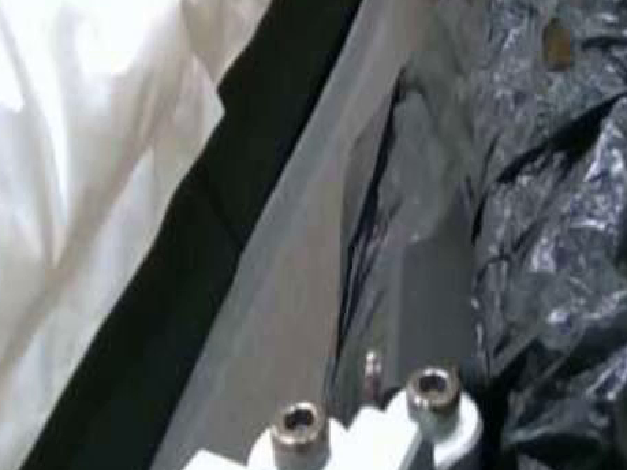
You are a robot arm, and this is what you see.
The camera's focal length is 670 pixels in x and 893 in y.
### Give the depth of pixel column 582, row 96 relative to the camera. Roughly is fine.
11 cm.

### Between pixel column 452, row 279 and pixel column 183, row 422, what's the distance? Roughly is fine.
About 47 cm.

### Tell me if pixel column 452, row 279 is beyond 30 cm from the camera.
No.

